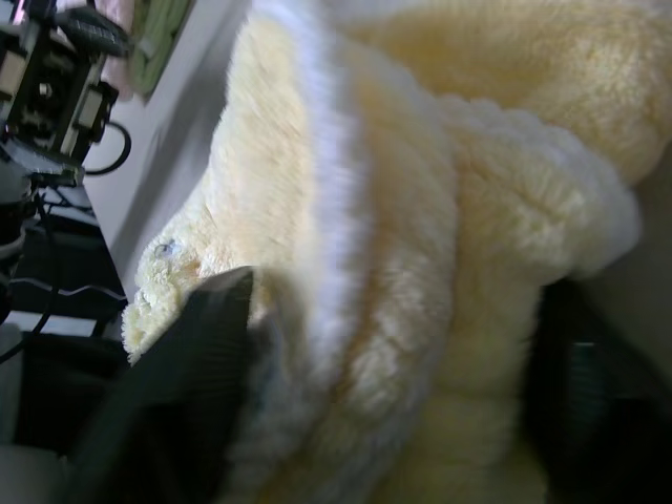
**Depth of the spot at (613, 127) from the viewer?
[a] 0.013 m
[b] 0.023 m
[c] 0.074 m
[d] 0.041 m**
[c]

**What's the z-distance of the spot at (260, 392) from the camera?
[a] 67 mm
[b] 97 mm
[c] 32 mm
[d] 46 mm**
[a]

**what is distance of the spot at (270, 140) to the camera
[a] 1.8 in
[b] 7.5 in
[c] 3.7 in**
[c]

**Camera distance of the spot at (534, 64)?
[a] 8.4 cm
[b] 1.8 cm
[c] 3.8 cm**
[a]

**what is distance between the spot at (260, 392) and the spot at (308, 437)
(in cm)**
1.0 cm.

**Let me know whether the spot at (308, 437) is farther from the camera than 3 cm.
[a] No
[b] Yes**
[b]

